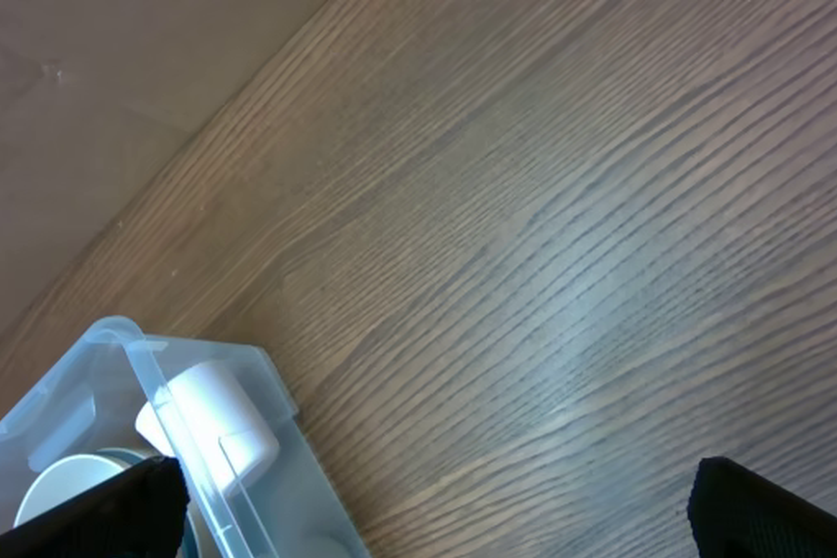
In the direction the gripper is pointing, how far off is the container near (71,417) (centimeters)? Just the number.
24.0

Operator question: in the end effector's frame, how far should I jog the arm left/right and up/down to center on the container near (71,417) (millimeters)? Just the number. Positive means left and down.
+264, +172

